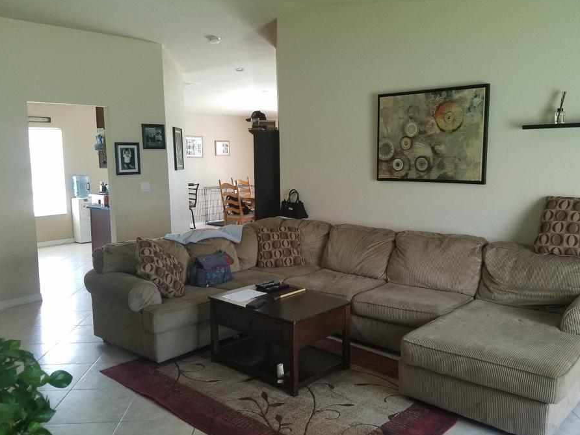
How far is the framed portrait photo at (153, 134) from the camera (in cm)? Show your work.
Edge pixels: (153, 123), (153, 149)
Physical size ≈ 32.0 cm
Size in the image = 149 − 123 = 26 px
Focal length ≈ 500 px
Distance = focal length × physical size ÷ size in the image = 500 × 32.0 ÷ 26 = 615.4 cm
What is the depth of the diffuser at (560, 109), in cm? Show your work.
Edge pixels: (562, 91), (559, 123)
Physical size ≈ 24.4 cm
Size in the image = √((562 − 559)² + (123 − 91)²) = 32 px
Distance = focal length × physical size ÷ size in the image = 500 × 24.4 ÷ 32 = 381.2 cm
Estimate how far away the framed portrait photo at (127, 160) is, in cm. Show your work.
Edge pixels: (127, 142), (127, 175)
Physical size ≈ 39.8 cm
Size in the image = 175 − 142 = 33 px
Distance = focal length × physical size ÷ size in the image = 500 × 39.8 ÷ 33 = 603.0 cm
